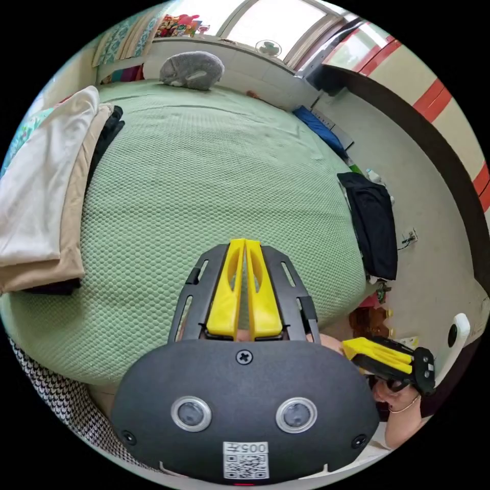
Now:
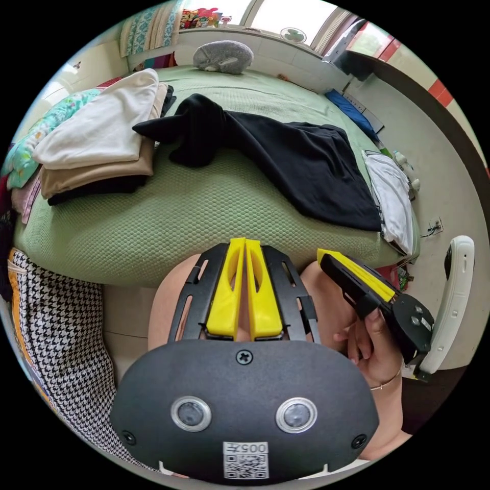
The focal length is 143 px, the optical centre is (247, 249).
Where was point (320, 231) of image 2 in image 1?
hidden
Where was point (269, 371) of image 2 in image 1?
on the gripper
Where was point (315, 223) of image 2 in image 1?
hidden
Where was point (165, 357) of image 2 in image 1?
on the gripper
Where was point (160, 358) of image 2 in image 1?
on the gripper
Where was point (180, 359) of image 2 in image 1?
on the gripper
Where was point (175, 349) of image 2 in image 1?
on the gripper
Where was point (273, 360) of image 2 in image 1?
on the gripper
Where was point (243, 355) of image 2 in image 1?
on the gripper
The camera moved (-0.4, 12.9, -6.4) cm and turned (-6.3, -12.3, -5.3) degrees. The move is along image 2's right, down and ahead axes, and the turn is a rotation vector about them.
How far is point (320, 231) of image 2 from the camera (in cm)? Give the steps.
In image 1: hidden, so can't triangulate
Depth ≈ 24.2 cm
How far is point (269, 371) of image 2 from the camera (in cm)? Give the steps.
In image 1: it moves with the camera, so can't triangulate
Depth ≈ 4.2 cm
